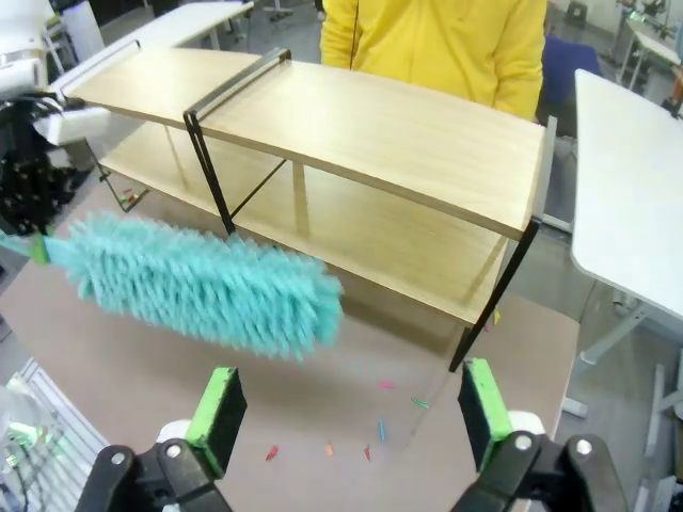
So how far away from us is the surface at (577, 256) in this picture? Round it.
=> 66 centimetres.
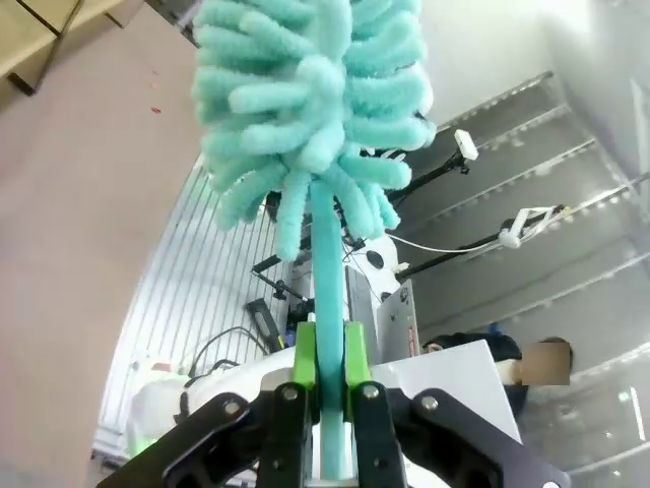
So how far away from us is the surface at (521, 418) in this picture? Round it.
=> 201 centimetres.
